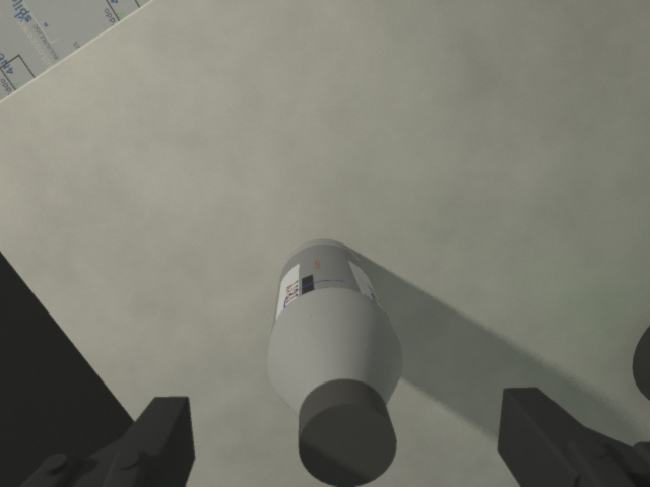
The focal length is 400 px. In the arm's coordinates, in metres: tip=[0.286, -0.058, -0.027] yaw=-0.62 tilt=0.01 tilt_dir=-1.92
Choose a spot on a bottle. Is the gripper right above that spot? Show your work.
Bottle: at (335, 363)
Where the gripper would land: (343, 407)
Offset right in the image: about -0.001 m
Offset up in the image: about 0.001 m
Image right, in the arm's axes = (cos(yaw), sin(yaw)) = (cos(-0.62), sin(-0.62)) = (0.814, -0.581)
Image up, in the arm's axes = (-sin(yaw), cos(yaw)) = (0.581, 0.814)
Move = offset right * image right + offset up * image up = -0.001 * (0.814, -0.581) + 0.001 * (0.581, 0.814) = (0.000, 0.001) m
New position = tip + move = (0.286, -0.058) + (0.000, 0.001) = (0.286, -0.057) m
Length of the move = sqrt(0.000^2 + 0.001^2) = 0.001 m
Lined up (within 0.02 m)? 0.001 < 0.02, so yes
